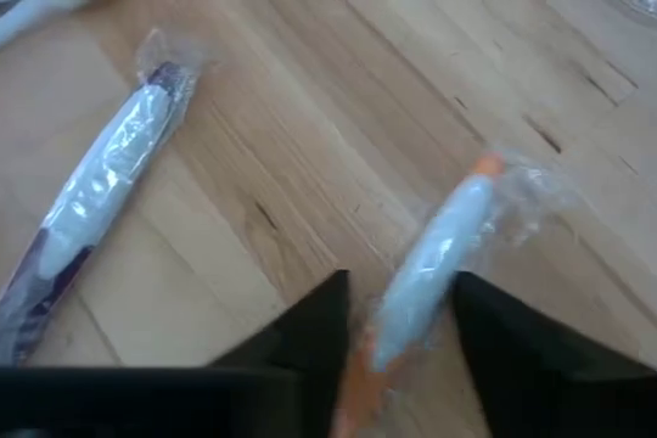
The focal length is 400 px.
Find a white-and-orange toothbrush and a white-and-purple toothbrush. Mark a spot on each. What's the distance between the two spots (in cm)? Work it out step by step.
White-and-orange toothbrush: pixel (433, 274), depth ≈ 8.7 cm
White-and-purple toothbrush: pixel (86, 213), depth ≈ 8.5 cm
Gap across the image ≈ 7.6 cm
Depth gap = 8.7 − 8.5 = 0.2 cm
Total distance = √(gap across the image² + depth gap²) = √(7.6² + 0.2²) = 7.6 cm
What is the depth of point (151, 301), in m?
0.083
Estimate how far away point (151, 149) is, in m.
0.090
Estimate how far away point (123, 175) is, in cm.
8.8
